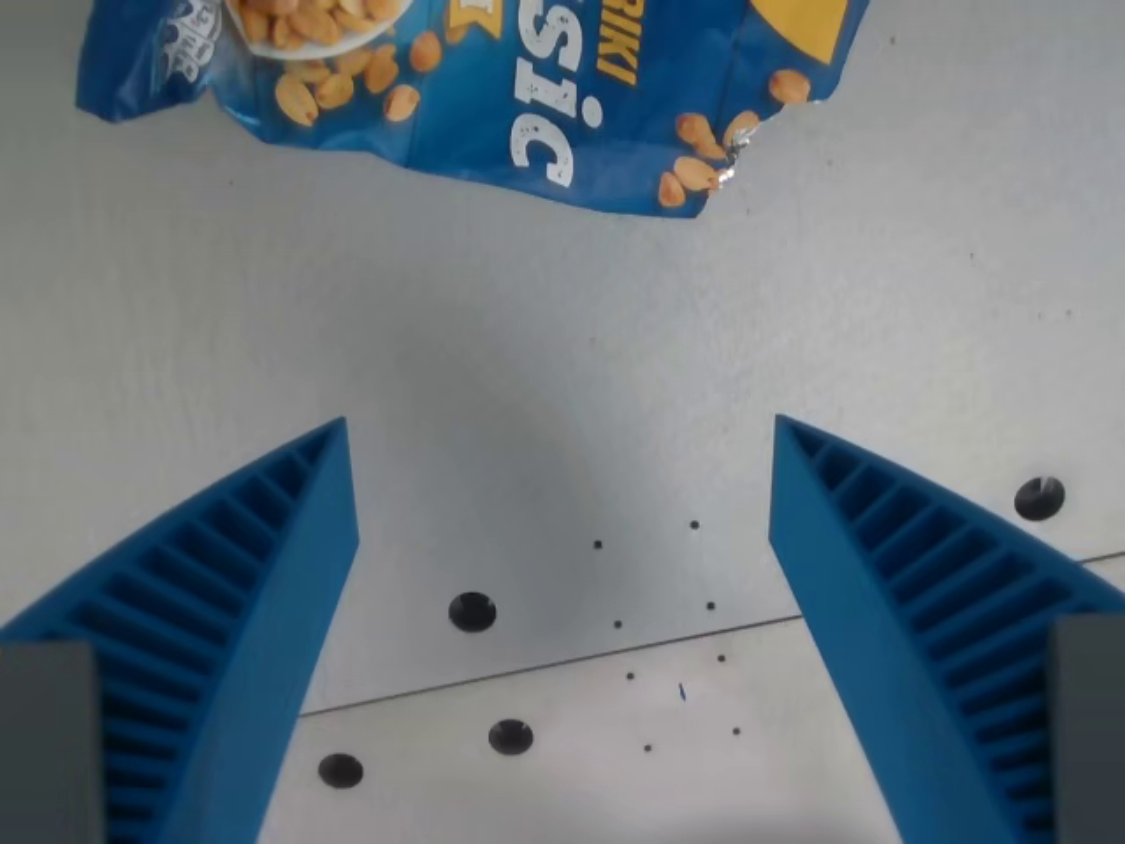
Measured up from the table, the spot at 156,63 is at 0.04 meters.
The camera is 0.33 meters above the table.
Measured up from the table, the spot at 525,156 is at 0.02 meters.
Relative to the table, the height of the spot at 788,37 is 0.03 meters.
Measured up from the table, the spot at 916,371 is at 0.00 meters.
